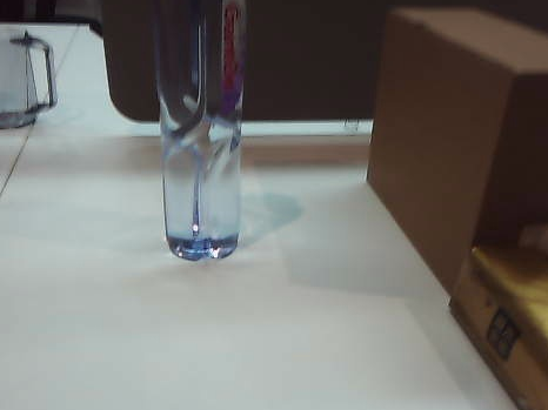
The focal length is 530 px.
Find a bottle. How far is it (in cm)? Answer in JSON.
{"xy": [200, 20], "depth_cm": 34.7}
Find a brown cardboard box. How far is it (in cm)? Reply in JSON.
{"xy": [501, 115], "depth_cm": 33.9}
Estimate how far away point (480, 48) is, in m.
0.37
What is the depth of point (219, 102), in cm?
38.0
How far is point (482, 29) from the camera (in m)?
0.44
